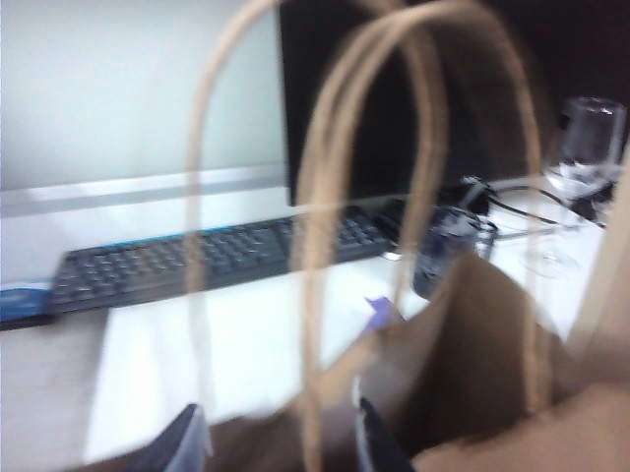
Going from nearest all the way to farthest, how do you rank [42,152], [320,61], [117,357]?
[117,357], [320,61], [42,152]

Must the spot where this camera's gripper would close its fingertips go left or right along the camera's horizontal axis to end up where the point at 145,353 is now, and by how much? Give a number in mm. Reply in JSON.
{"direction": "left", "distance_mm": 181}

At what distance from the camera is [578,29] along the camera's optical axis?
581 millimetres

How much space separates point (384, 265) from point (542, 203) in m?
0.361

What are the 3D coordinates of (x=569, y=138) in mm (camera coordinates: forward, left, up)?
(525, -287, 116)

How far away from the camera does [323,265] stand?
2.035ft

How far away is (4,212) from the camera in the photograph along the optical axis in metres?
0.604

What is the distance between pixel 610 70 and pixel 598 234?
0.794 ft

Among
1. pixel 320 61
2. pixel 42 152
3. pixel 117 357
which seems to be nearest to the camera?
pixel 117 357

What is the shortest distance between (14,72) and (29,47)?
0.037 m

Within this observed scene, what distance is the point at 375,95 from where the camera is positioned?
0.575 metres

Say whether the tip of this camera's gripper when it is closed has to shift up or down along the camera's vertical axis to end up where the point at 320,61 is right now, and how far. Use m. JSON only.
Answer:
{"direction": "up", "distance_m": 0.250}

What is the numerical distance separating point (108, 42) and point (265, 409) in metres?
0.481

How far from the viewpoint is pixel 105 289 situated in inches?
21.69

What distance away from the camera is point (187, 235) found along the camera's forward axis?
667 millimetres

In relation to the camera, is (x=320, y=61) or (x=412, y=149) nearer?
(x=320, y=61)

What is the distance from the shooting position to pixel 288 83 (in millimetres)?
545

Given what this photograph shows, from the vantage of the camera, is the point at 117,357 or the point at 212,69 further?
the point at 212,69

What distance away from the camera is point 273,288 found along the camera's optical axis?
22.80 inches

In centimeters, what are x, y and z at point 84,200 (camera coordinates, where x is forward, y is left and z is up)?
(62.8, 33.4, 5.2)

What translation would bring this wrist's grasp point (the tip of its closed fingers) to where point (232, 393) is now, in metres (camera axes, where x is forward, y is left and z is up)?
(0.335, 0.078, -0.112)

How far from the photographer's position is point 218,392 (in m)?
0.431

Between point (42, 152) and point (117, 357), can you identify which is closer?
point (117, 357)

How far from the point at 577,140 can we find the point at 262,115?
41.3 centimetres

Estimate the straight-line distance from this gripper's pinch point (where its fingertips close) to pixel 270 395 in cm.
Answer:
35.5

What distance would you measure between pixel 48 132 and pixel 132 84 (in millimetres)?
129

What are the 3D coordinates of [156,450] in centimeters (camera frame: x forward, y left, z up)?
(8.1, 3.0, -3.8)
